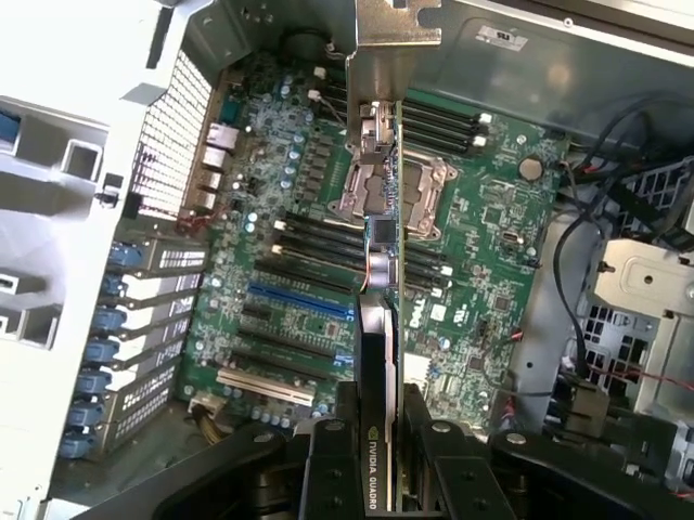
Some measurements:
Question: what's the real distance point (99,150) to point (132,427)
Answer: approx. 226 millimeters

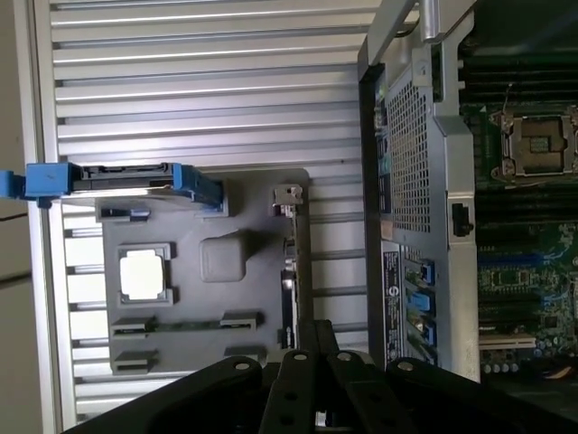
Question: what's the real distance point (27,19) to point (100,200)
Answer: approx. 273 millimeters

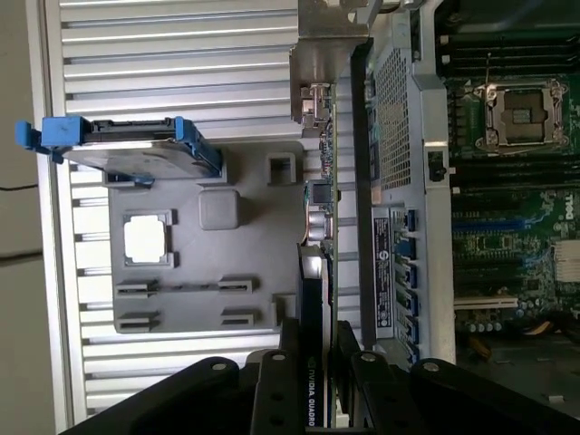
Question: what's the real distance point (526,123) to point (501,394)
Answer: approx. 377 millimeters

